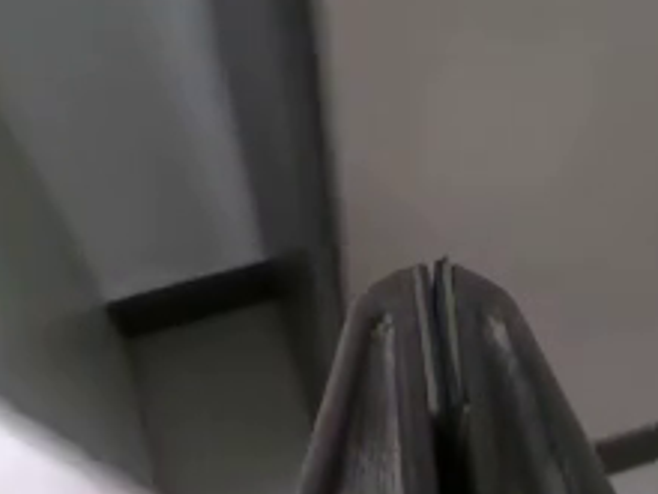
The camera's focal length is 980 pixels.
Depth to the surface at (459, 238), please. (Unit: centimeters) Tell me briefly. The surface at (459, 238) is at a depth of 45.9 centimeters.
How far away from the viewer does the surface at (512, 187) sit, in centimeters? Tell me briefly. The surface at (512, 187) has a depth from the camera of 43.7 centimeters.
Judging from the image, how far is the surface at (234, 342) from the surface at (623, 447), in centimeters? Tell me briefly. The surface at (234, 342) and the surface at (623, 447) sit about 43.1 centimeters from each other.
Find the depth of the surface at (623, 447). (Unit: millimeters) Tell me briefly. The estimated depth of the surface at (623, 447) from the camera is 944 millimeters.
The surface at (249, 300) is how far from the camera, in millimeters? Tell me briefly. The distance from the camera to the surface at (249, 300) is 1107 millimeters.
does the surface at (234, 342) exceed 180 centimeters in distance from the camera no
